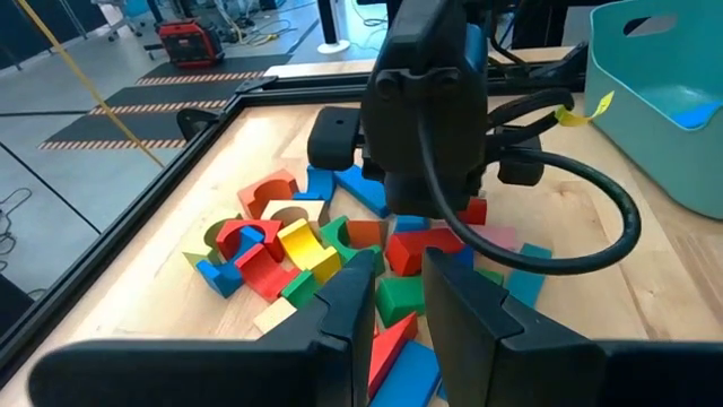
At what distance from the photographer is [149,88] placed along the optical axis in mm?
3368

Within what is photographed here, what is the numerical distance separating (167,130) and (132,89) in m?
1.229

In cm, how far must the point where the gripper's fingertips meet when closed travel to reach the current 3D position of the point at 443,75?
8.9

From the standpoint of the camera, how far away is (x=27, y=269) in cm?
171.0

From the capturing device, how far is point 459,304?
0.073 meters

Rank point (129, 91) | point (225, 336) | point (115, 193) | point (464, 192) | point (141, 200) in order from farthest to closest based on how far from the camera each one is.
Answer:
point (129, 91) → point (115, 193) → point (141, 200) → point (225, 336) → point (464, 192)

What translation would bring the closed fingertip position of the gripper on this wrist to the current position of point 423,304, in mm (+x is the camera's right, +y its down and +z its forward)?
(35, 57, 175)

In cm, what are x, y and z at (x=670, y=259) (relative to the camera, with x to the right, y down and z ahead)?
(25.2, 4.3, 29.8)

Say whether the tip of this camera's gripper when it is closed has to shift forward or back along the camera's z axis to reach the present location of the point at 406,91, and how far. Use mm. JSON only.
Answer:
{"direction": "forward", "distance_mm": 50}

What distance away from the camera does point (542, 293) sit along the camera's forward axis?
29.2 centimetres

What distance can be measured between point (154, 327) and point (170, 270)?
6.5cm

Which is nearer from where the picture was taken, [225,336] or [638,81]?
[225,336]

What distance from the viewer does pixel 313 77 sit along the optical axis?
65.6 cm

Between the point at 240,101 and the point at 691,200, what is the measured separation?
0.614 metres

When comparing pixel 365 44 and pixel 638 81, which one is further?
pixel 365 44

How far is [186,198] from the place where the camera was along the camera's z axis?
18.05 inches

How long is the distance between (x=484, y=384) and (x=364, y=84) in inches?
24.30

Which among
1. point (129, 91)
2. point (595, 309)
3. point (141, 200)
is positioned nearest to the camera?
point (595, 309)

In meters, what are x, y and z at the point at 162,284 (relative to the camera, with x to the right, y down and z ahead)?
(-0.198, 0.075, 0.356)

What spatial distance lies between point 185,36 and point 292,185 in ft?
12.604

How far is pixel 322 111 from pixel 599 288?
26.7 cm

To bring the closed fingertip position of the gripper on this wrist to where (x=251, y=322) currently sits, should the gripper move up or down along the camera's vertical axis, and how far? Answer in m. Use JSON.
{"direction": "down", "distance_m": 0.079}

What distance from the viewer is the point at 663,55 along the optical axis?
0.460 m

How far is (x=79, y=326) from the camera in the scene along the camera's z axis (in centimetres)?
33.1

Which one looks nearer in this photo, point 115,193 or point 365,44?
point 115,193

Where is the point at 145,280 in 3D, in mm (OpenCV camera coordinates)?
(-219, 73, 362)

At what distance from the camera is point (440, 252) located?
0.334 ft
